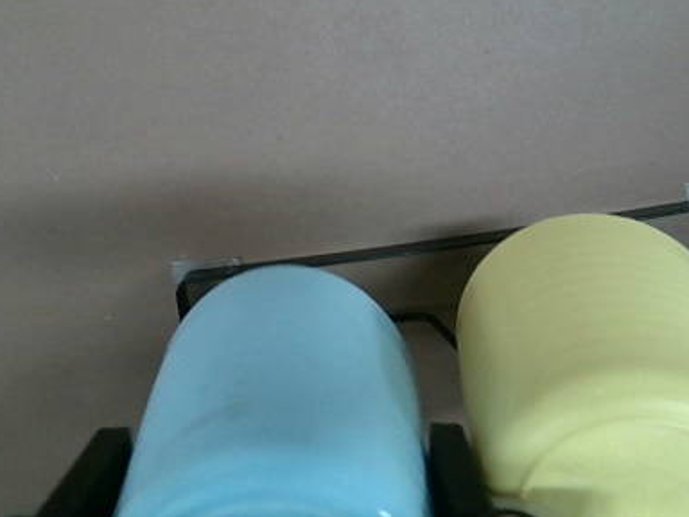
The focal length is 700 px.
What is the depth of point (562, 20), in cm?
27.4
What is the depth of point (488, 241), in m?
0.284
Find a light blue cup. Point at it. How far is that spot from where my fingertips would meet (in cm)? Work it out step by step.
Where the fingertips would meet: pixel (281, 453), depth ~ 16.4 cm
Light blue cup: pixel (273, 498), depth ~ 10.6 cm
Ahead = object depth - fingertip depth = 10.6 - 16.4 = -5.8 cm
Right of the fingertips ~ 0.2 cm
Down from the fingertips ~ -1.5 cm
Distance = sqrt(ahead**2 + right**2 + down**2) = sqrt((-5.8)**2 + 0.2**2 + (-1.5)**2) = 6.0 cm
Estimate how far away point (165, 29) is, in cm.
26.7
